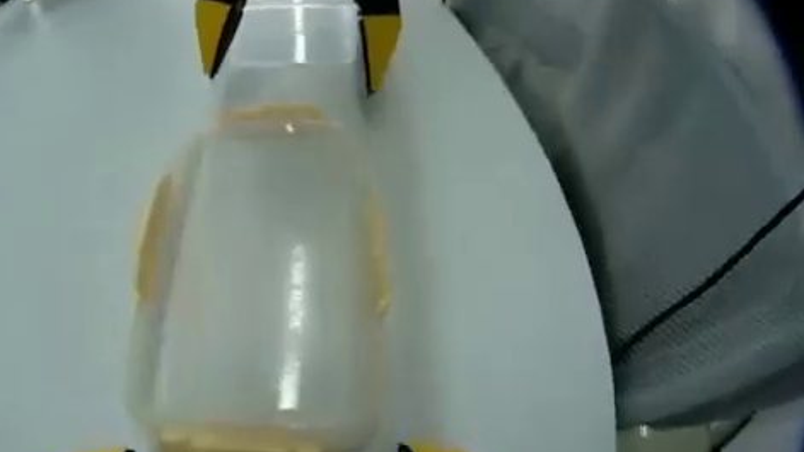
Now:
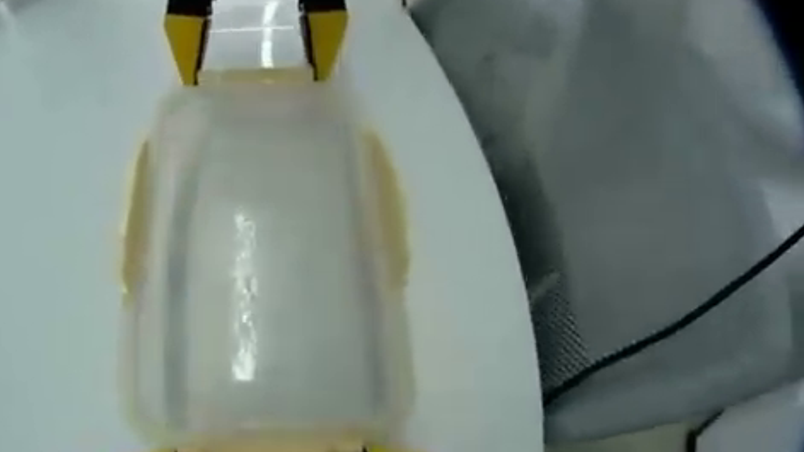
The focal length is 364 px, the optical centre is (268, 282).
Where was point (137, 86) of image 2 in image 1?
[182, 74]
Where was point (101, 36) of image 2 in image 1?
[139, 32]
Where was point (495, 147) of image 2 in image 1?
[543, 139]
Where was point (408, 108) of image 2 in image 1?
[460, 99]
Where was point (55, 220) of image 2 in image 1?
[96, 203]
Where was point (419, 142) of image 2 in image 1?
[475, 130]
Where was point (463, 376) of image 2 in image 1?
[541, 361]
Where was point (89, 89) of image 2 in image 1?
[131, 78]
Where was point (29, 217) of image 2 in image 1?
[67, 200]
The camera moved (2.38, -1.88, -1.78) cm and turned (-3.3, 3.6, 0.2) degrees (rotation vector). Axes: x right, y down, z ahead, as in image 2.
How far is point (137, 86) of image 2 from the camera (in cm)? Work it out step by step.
In image 1: (182, 74)
Lens distortion: too large to triangulate
Depth ≈ 25.7 cm
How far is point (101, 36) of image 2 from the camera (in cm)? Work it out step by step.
In image 1: (139, 32)
Lens distortion: too large to triangulate
Depth ≈ 30.1 cm
